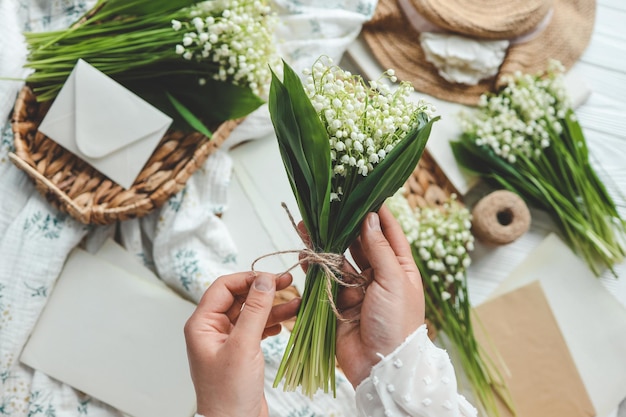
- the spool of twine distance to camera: 84.9 cm.
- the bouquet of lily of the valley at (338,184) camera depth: 66.3 cm.
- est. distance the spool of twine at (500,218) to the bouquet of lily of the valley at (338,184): 25.0 cm.
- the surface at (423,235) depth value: 82.1 cm.
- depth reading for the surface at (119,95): 79.0 cm.
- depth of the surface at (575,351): 85.1 cm.
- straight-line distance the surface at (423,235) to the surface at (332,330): 17.8 cm.
